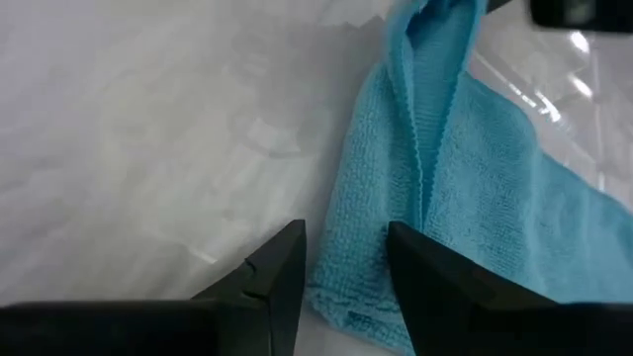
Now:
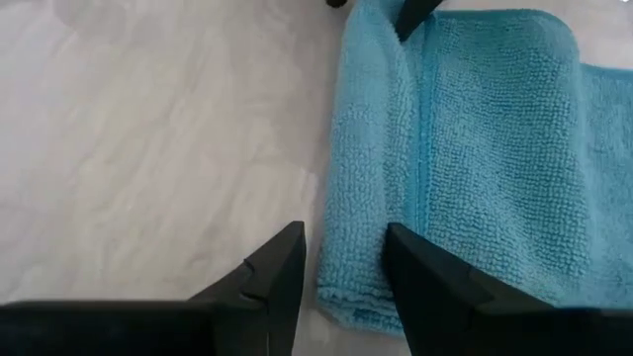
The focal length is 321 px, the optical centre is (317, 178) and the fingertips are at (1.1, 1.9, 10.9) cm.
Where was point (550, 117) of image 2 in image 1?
[511, 186]
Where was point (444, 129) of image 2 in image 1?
[439, 168]
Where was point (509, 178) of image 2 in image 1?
[476, 225]
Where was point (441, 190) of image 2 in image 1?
[431, 220]
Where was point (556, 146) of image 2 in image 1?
[511, 210]
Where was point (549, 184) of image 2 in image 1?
[501, 238]
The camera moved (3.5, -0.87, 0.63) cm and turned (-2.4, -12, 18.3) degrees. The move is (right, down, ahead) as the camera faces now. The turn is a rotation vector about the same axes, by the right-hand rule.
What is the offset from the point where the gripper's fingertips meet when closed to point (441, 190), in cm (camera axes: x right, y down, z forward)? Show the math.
In image 1: (431, 220)
Lens distortion: small
Without the rotation = (431, 220) rotated by (2.4, 12, -18.3) degrees = (519, 157)
Parallax in x = 519 - 441 = 78 px
Pixels from centre = 519 - 317 = 202 px
Depth = (focal length · move right - pixels from centre · move ahead) / parallax = (321 · 3.5 - 202 · 0.63) / 78 = (1123.5 - 127.26) / 78 = 996.24 / 78 = 12.8 cm
Right of the camera = (x - centre x) · depth / focal length = (441 - 317) · 12.8 / 321 = 4.9 cm
Down from the camera = (y - centre y) · depth / focal length = (190 - 178) · 12.8 / 321 = 0.5 cm
Offset = (right, down, depth) - fingertips = (4.9, 0.5, 12.8) - (1.1, 1.9, 10.9) = (3.8, -1.4, 1.9) cm
Between the fingers? no
